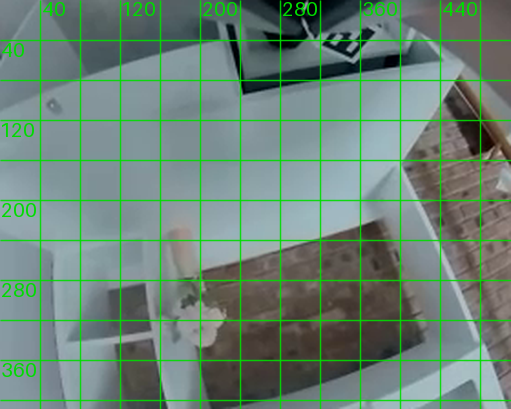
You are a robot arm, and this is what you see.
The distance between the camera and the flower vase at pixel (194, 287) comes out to 27.3 inches.
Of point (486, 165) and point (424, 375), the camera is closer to point (424, 375).
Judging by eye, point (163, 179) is 21.4 inches from the camera.
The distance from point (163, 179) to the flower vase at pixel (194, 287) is 11.6 inches.
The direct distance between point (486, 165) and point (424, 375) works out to 38.2 inches.
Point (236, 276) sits 37.8 inches from the camera.
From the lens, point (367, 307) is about 33.7 inches away.
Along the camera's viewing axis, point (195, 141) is 18.0 inches out.
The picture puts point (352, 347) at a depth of 32.3 inches.
